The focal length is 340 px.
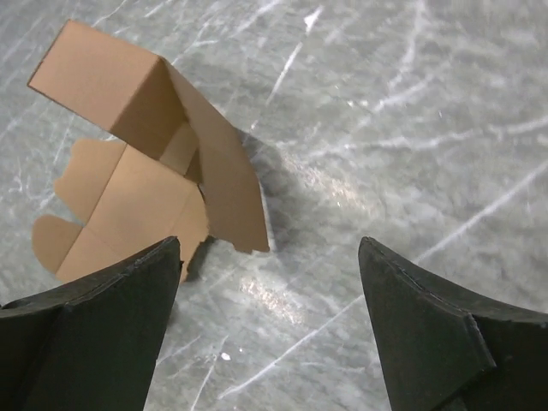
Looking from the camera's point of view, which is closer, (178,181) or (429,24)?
(429,24)

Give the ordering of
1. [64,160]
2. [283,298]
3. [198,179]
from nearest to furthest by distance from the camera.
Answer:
[283,298] < [198,179] < [64,160]

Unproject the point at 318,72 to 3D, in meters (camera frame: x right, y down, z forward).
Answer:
(0.032, -0.111, 0.283)

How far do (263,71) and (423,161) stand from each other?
16.0cm

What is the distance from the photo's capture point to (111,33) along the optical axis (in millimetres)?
386

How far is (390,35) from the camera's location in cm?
26.6

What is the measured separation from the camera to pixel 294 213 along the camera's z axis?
27.0 centimetres

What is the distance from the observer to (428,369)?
7.8cm

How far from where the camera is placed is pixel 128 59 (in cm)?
22.0

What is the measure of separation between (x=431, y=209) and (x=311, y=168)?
0.09m

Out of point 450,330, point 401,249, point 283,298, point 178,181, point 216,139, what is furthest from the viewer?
point 178,181

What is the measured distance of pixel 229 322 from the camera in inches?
10.80

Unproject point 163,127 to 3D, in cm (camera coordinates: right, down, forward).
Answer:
(-8.1, -5.3, 23.3)

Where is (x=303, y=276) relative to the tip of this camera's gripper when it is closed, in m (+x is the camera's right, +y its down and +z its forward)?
(0.023, 0.037, 0.110)

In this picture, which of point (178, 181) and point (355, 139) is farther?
point (178, 181)

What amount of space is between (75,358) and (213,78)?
0.29 m

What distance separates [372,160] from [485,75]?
9.7 centimetres

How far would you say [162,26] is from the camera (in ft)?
1.17

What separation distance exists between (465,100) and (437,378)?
0.22 m

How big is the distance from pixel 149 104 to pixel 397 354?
0.20m

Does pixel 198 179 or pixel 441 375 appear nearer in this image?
pixel 441 375

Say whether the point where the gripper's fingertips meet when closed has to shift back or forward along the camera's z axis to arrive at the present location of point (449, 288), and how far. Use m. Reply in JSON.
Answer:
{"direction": "back", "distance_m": 0.061}

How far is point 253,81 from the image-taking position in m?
0.30

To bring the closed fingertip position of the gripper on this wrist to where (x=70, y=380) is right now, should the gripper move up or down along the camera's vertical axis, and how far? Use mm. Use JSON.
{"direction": "down", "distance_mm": 20}

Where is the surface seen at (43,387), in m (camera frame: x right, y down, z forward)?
(-0.047, 0.037, 0.066)

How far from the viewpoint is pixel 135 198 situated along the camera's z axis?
33.2cm

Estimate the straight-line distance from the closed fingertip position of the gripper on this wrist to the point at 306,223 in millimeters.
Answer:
119
